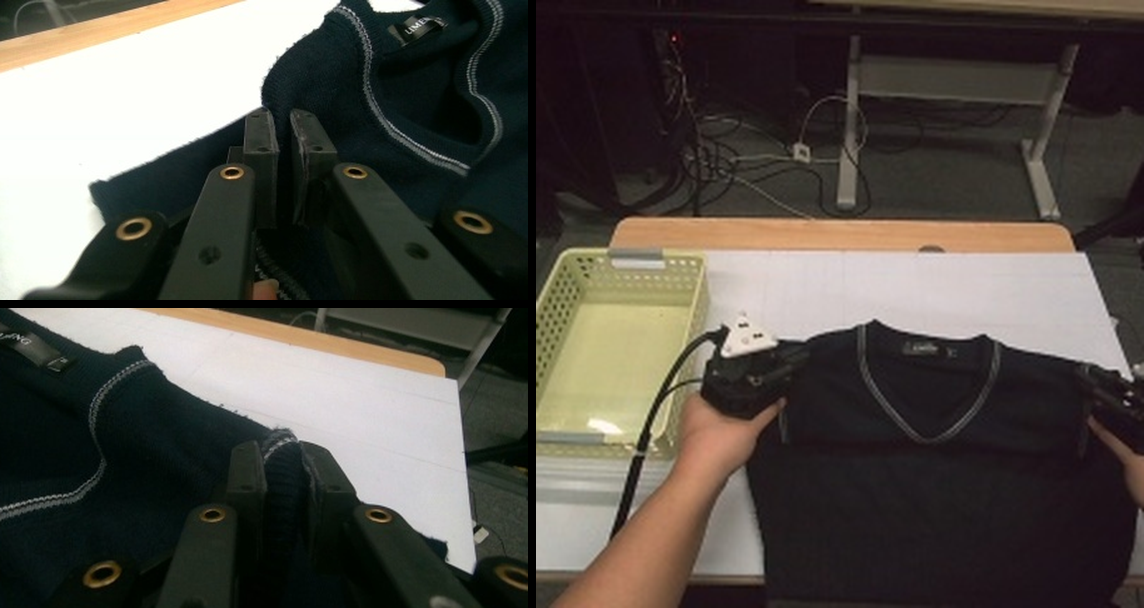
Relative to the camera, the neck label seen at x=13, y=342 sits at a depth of 17 centimeters.
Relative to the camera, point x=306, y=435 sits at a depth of 28 centimeters.
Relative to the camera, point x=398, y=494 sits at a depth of 24 centimeters.
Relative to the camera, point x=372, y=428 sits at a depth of 30 centimeters.
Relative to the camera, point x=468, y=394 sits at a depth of 161 centimeters.
